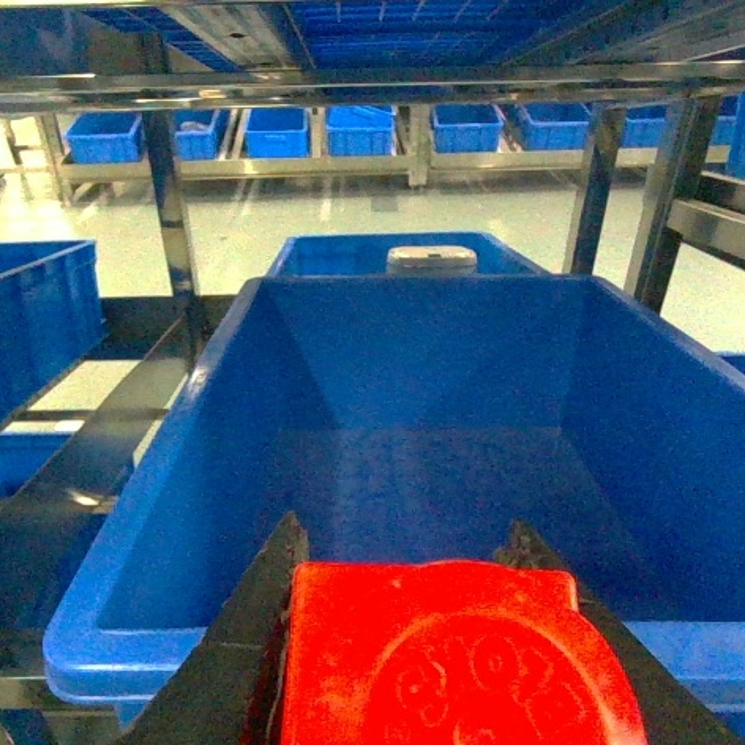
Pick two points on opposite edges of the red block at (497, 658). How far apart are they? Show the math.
True span ≈ 3.5 cm
Endpoints: (286, 658), (617, 658)
Span in the image = 617 - 286 = 331 px
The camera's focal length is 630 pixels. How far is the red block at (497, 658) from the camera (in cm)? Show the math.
Distance = focal length · true span / span in the image = 630 · 3.5 / 331 = 6.7 cm
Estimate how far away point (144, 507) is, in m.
0.278
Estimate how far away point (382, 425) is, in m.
0.685
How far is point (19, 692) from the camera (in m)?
0.416
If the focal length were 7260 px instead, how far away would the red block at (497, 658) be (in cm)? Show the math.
Distance = focal length · true span / span in the image = 7260 · 3.5 / 331 = 76.8 cm
